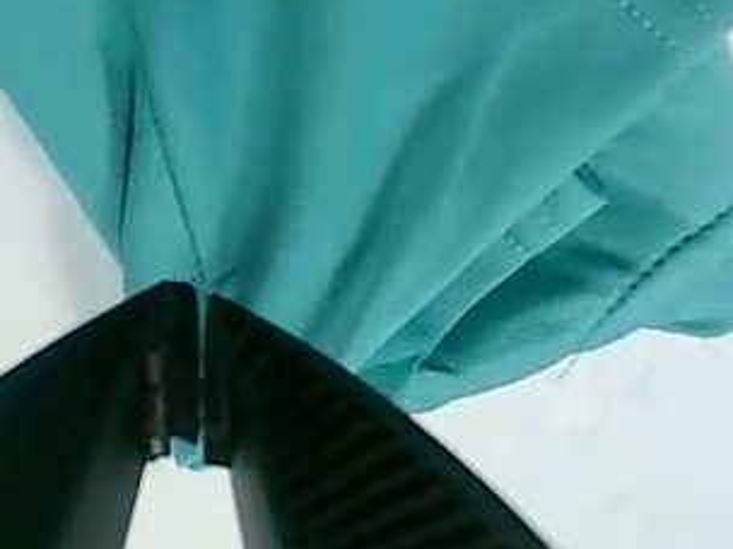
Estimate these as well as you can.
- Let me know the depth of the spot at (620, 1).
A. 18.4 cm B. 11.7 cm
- A
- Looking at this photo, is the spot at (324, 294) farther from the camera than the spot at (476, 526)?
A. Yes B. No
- A
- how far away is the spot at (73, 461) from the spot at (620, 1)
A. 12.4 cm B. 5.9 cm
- A
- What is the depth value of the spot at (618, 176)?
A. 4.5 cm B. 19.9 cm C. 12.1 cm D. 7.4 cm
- B
